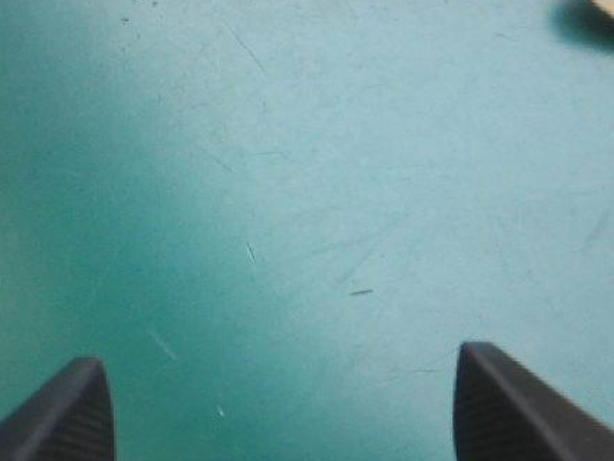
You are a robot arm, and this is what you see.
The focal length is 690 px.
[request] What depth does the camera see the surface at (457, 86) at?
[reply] 32.1cm.
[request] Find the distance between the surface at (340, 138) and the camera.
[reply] 32.0cm.
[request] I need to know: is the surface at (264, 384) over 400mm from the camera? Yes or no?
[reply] No.
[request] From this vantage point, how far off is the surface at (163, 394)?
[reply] 29.3cm.
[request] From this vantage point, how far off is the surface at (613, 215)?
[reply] 29.7cm.
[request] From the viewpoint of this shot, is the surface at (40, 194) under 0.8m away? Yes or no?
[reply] Yes.
